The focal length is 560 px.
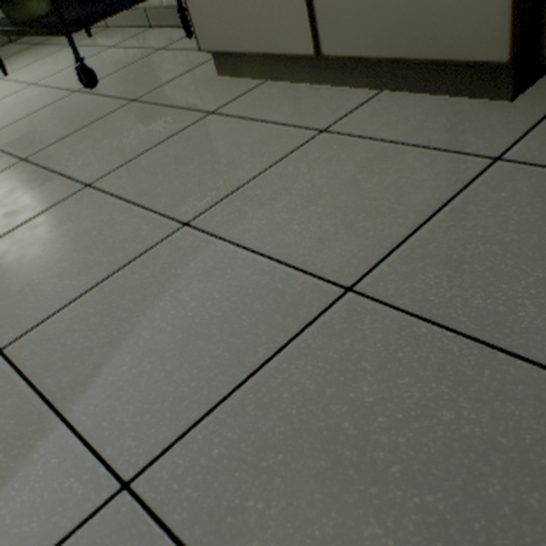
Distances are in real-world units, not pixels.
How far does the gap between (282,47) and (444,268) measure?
1.13 metres

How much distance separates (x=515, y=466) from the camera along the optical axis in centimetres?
67

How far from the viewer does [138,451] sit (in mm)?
811

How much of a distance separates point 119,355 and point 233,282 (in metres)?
0.26

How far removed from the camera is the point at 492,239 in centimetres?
103

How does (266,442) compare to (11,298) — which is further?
(11,298)

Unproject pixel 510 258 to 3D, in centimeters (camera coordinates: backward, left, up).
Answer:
(-97, -40, 2)

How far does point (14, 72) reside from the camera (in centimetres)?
327

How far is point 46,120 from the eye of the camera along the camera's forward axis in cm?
232

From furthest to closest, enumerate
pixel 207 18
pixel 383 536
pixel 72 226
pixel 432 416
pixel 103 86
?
pixel 103 86
pixel 207 18
pixel 72 226
pixel 432 416
pixel 383 536

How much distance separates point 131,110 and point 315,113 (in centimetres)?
82

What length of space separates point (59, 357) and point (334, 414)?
56cm

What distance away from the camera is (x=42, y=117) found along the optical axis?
93.5 inches

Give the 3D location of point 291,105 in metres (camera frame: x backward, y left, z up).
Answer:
(-1.79, -0.05, 0.52)

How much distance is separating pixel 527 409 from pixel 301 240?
1.87 feet

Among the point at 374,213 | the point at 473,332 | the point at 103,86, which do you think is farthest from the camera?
the point at 103,86

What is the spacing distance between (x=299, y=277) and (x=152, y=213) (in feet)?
1.75

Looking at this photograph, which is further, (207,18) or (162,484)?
(207,18)

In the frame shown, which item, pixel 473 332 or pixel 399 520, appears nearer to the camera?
pixel 399 520

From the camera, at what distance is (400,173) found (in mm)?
1294

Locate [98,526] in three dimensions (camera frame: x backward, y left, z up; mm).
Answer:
(-721, 238, -346)

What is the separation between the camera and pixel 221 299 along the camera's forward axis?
106 centimetres

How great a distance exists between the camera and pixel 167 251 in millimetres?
1257
